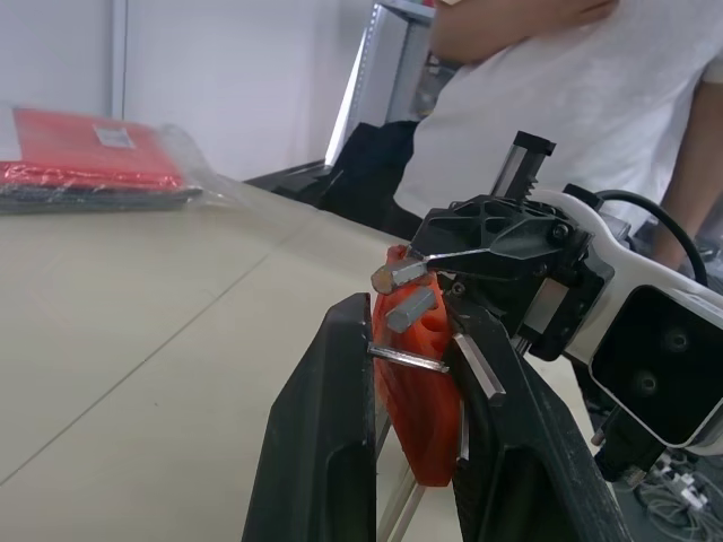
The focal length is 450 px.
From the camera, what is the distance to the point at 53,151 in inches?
19.00

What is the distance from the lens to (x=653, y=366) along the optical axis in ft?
0.46

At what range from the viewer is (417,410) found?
8.0 cm

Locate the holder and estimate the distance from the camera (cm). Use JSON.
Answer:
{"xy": [420, 388], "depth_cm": 7.9}

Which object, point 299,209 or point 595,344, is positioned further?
point 299,209

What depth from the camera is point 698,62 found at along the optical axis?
1.827ft

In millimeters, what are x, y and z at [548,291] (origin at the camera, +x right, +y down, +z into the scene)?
(66, 6, 157)

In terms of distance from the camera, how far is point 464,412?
0.07 m

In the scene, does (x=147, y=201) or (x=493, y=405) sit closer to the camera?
(x=493, y=405)

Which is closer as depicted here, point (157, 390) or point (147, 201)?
point (157, 390)

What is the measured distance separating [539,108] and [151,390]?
1.902ft

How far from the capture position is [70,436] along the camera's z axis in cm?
26.5

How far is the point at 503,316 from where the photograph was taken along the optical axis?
0.16 m

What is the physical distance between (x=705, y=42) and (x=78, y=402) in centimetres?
75.7

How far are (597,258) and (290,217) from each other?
1.883ft

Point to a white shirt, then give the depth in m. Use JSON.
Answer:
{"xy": [565, 90], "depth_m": 0.589}

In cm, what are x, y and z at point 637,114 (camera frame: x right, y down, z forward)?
(36.6, -21.3, 58.3)

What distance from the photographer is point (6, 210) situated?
0.45 m

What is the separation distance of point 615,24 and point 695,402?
1.945 ft
